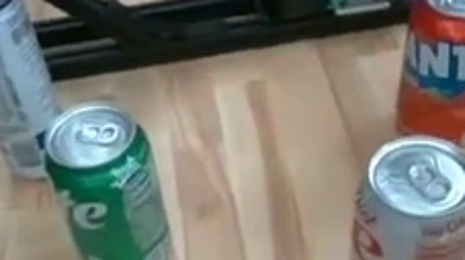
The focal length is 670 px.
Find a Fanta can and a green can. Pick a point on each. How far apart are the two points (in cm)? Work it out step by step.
Fanta can: pixel (459, 21), depth ≈ 41.9 cm
Green can: pixel (95, 142), depth ≈ 38.7 cm
Offset across the image ≈ 23.9 cm
Depth offset = 41.9 − 38.7 = 3.2 cm
Distance = √(offset across the image² + depth offset²) = √(23.9² + 3.2²) = 24.1 cm
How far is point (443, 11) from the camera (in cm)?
42.3
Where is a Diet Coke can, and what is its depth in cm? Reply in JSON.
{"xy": [418, 195], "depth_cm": 33.3}
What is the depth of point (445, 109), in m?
0.469
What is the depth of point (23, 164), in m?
0.528
